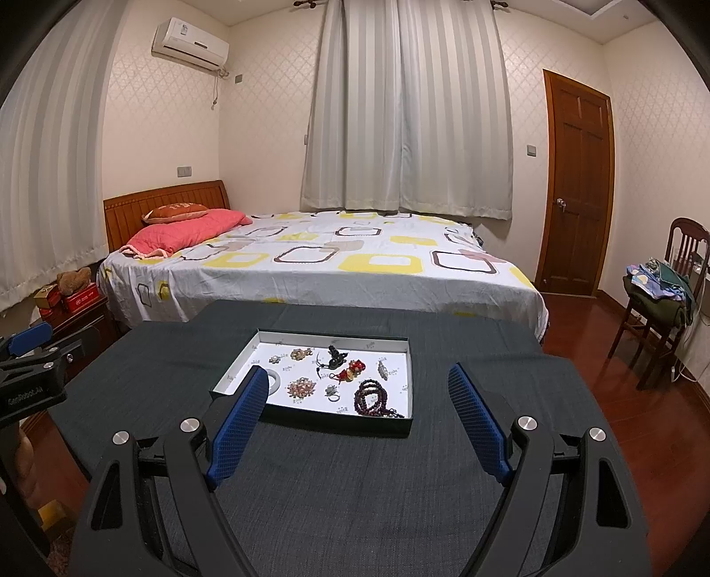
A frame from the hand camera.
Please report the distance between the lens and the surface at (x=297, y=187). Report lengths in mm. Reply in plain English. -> The surface at (x=297, y=187) is at a depth of 2132mm.
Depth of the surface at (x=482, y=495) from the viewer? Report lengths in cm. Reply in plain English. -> Relative to the camera, the surface at (x=482, y=495) sits at a depth of 25.0cm.
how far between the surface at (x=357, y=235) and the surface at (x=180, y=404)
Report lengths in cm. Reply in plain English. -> The vector from the surface at (x=357, y=235) to the surface at (x=180, y=404) has a length of 111.2cm.
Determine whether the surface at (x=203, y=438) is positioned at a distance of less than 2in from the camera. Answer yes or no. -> no
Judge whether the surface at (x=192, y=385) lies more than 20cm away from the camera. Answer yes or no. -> yes
